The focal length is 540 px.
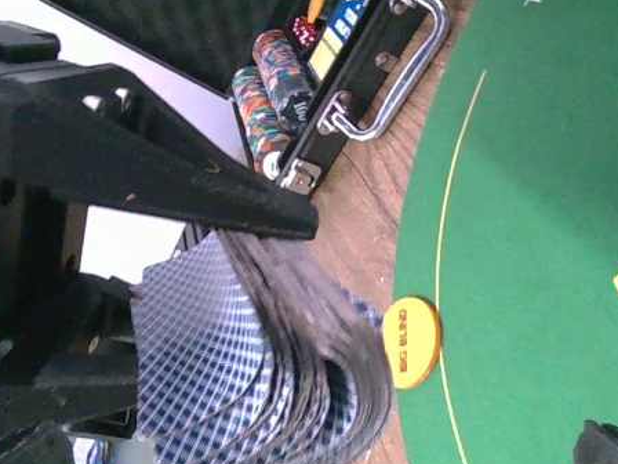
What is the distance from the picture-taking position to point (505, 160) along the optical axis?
0.266 m

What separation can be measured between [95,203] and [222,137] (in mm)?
589

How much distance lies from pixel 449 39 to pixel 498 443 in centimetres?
23.9

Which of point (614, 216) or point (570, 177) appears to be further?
point (570, 177)

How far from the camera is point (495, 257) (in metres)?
0.254

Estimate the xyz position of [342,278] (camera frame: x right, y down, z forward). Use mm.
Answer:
(23, 32, 370)

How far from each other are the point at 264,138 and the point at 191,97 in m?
0.244

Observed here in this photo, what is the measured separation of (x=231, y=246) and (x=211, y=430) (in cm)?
4.3

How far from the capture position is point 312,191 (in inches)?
17.12

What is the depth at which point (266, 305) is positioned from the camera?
0.116m

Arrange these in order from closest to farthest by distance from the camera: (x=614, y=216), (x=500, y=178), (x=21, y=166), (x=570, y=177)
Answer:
(x=21, y=166) < (x=614, y=216) < (x=570, y=177) < (x=500, y=178)

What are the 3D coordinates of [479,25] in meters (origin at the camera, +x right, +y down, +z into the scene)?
(0.098, -0.118, 0.313)

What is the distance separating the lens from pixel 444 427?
251mm

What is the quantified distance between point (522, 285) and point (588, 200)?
0.147ft

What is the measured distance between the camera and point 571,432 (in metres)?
0.197

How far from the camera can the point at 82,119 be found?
0.116m

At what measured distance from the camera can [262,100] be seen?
1.641ft

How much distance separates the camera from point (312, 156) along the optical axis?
41.5 cm

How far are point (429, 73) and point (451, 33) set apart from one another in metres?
0.026

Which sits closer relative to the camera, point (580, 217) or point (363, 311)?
point (363, 311)

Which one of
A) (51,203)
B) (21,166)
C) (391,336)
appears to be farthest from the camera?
(391,336)

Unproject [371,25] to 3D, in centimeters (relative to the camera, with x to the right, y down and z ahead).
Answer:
(4.2, -13.6, 36.1)

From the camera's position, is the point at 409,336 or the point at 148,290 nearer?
the point at 148,290
